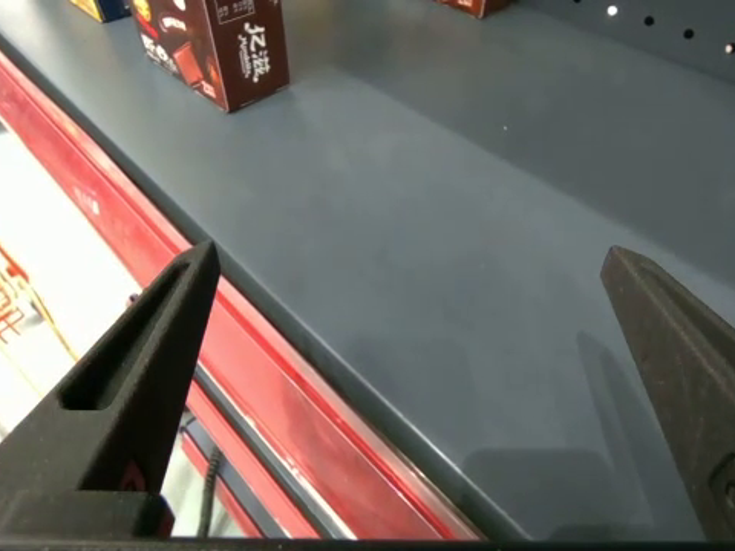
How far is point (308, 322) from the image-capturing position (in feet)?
0.61

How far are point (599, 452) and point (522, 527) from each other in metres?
0.04

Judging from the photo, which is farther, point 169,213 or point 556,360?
point 169,213

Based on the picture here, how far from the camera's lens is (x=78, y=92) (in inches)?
11.36

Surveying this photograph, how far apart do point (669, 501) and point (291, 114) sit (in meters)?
0.24

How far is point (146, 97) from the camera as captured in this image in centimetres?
28.8

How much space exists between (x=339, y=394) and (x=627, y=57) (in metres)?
0.30

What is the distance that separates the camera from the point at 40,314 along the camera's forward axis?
1222mm

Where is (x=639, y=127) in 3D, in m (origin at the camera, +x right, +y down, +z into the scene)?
(0.151, -0.082, 0.273)

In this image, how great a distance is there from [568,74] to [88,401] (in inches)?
12.79

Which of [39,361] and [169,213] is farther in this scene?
[39,361]

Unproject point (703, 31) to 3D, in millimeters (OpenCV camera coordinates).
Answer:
(211, -153, 306)

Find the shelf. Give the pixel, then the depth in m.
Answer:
(473, 199), 0.233 m

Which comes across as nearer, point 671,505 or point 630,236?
point 671,505

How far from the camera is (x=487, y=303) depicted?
0.19 m

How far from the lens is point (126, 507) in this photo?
0.06 meters

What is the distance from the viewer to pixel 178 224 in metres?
0.23

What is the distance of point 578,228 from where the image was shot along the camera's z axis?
0.22m
